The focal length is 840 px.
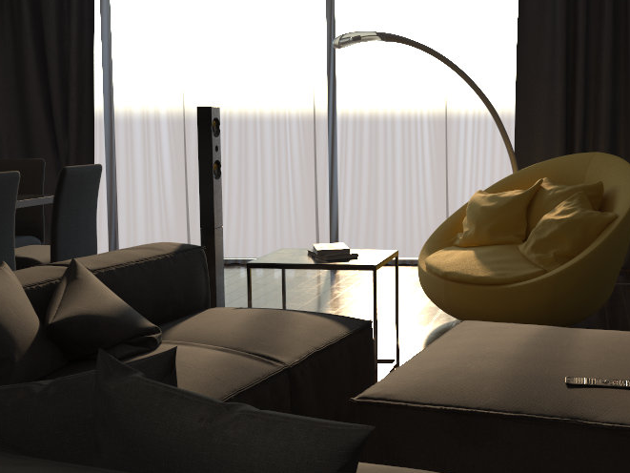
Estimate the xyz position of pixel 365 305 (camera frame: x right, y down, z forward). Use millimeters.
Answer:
(331, 452, 5558)

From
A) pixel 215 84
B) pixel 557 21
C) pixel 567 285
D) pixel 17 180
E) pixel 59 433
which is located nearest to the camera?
pixel 59 433

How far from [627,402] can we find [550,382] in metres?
0.24

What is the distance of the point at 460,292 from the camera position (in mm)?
4512

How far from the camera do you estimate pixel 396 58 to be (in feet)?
22.3

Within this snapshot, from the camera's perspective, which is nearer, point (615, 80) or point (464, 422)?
point (464, 422)

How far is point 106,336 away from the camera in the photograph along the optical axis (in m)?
2.84

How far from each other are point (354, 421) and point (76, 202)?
2.83 metres

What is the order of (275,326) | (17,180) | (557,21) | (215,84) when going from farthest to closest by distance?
(215,84), (557,21), (17,180), (275,326)

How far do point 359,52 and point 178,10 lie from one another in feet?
5.08

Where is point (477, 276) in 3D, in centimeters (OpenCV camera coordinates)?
(86, 22, 442)

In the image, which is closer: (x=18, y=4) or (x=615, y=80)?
(x=615, y=80)

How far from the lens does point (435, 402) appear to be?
2.42 metres

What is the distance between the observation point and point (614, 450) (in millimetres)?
2153

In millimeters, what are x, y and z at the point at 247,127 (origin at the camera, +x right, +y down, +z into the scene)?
(-552, -911, 7167)

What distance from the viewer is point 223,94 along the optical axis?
7224mm

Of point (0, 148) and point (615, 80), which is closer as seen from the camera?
point (615, 80)

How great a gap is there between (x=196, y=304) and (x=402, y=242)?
352 centimetres

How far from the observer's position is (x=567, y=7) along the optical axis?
6.19 meters

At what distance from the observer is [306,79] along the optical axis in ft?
23.1

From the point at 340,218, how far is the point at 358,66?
1278 millimetres

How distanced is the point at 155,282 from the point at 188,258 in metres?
0.25

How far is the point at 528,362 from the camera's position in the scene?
2578 millimetres
